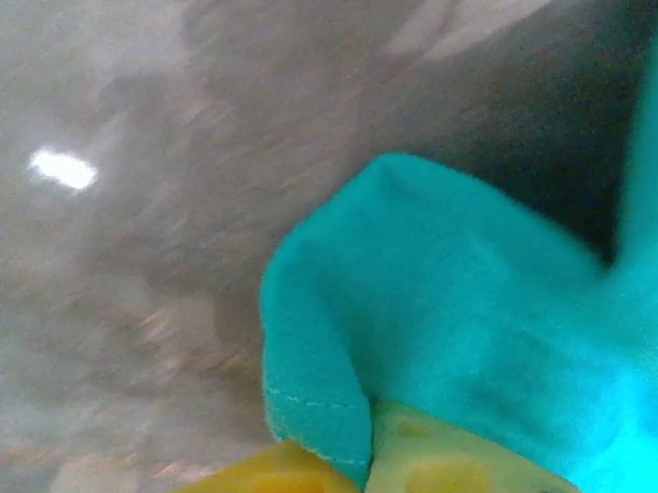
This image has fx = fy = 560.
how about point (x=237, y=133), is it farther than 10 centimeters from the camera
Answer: No.
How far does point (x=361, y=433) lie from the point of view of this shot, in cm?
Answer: 7.4 centimeters.
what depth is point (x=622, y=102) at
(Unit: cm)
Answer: 6.8 centimeters.
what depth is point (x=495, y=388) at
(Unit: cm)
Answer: 8.5 centimeters.
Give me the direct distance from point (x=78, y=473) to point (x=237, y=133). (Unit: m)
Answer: 0.069 meters.
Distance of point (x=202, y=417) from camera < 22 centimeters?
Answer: Yes.
